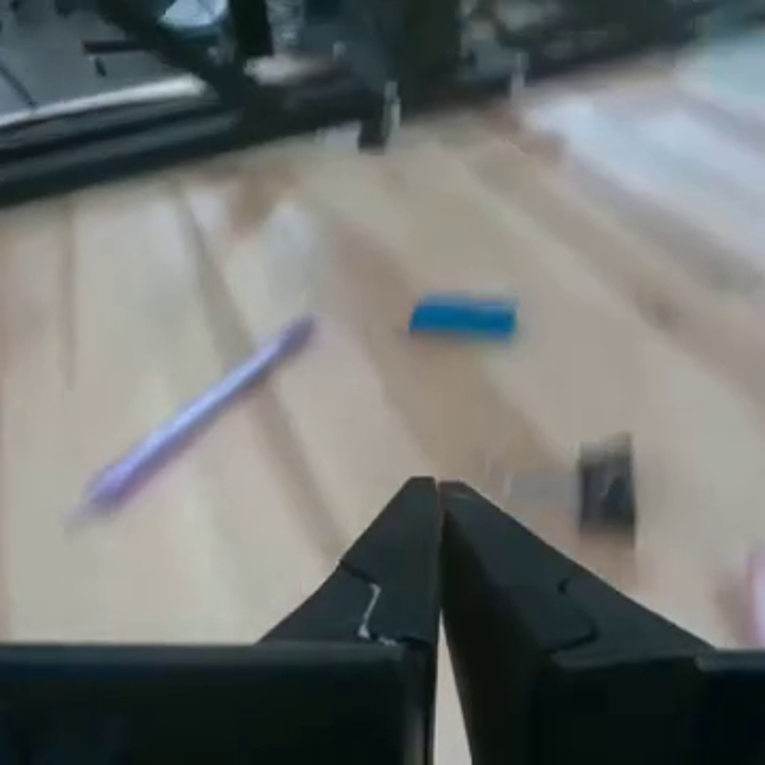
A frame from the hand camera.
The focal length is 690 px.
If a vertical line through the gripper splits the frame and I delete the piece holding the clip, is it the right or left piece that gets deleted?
right
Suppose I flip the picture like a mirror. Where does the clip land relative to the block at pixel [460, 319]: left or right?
left
